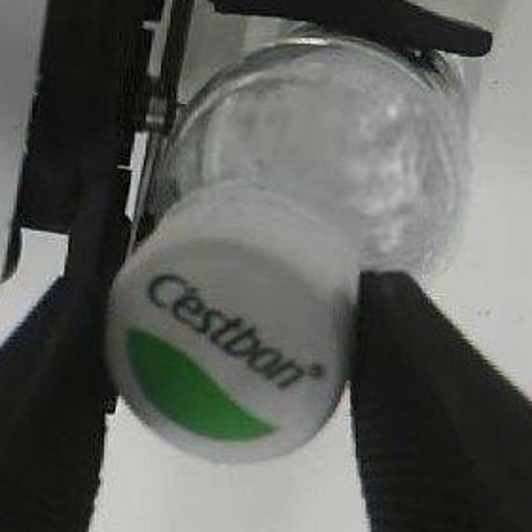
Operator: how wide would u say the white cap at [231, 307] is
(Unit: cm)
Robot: roughly 2.9 cm
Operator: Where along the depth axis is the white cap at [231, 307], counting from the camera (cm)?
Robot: roughly 10.8 cm
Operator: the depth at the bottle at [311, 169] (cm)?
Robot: roughly 16.7 cm
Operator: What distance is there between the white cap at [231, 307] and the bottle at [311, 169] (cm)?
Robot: roughly 6.3 cm
